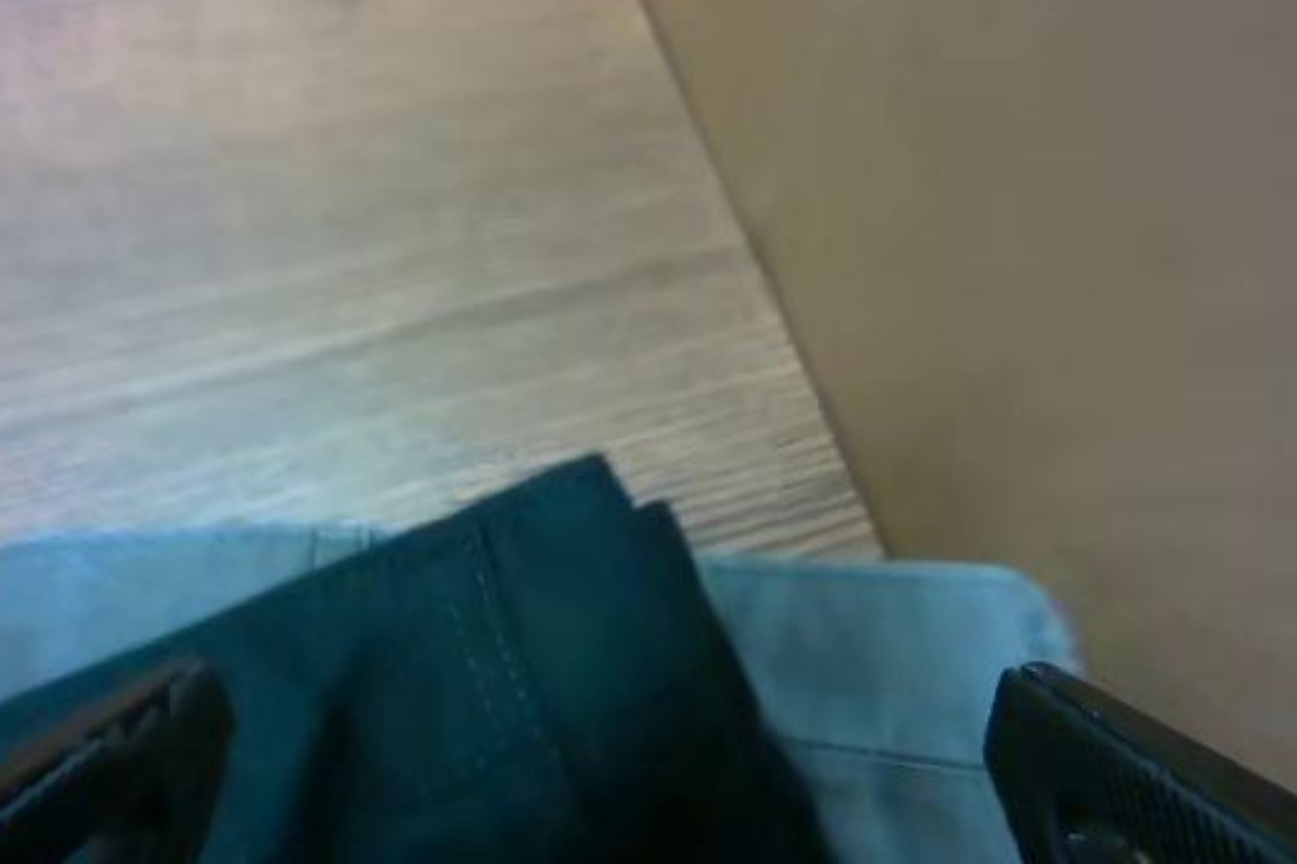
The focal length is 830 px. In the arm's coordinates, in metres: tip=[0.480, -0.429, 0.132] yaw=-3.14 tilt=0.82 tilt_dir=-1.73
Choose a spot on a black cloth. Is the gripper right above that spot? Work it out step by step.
Black cloth: at (495, 703)
Spot straight below the gripper: (555, 714)
Offset right in the image ≈ -0.011 m
Offset up in the image ≈ 0.002 m
Image right, in the arm's axes = (cos(yaw), sin(yaw)) = (cos(-3.14), sin(-3.14)) = (-1.000, -0.002)
Image up, in the arm's axes = (-sin(yaw), cos(yaw)) = (0.002, -1.000)
Move = offset right * image right + offset up * image up = -0.011 * (-1.000, -0.002) + 0.002 * (0.002, -1.000) = (0.011, -0.002) m
Goal = tip + move = (0.480, -0.429) + (0.011, -0.002) = (0.491, -0.431) m
Distance to move = sqrt(0.011^2 + (-0.002)^2) = 0.011 m
Lined up (within 0.02 m)? 0.011 < 0.02, so yes
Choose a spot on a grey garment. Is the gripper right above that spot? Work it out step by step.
Grey garment: at (877, 644)
Spot straight below the gripper: (555, 714)
Offset right in the image ≈ 0.061 m
Offset up in the image ≈ 0.013 m
Image right, in the arm's axes = (cos(yaw), sin(yaw)) = (cos(-3.14), sin(-3.14)) = (-1.000, -0.002)
Image up, in the arm's axes = (-sin(yaw), cos(yaw)) = (0.002, -1.000)
Move = offset right * image right + offset up * image up = 0.061 * (-1.000, -0.002) + 0.013 * (0.002, -1.000) = (-0.061, -0.013) m
Goal = tip + move = (0.480, -0.429) + (-0.061, -0.013) = (0.419, -0.442) m
Distance to move = sqrt((-0.061)^2 + (-0.013)^2) = 0.062 m
Lined up (within 0.02 m)? 0.062 >= 0.02, so no
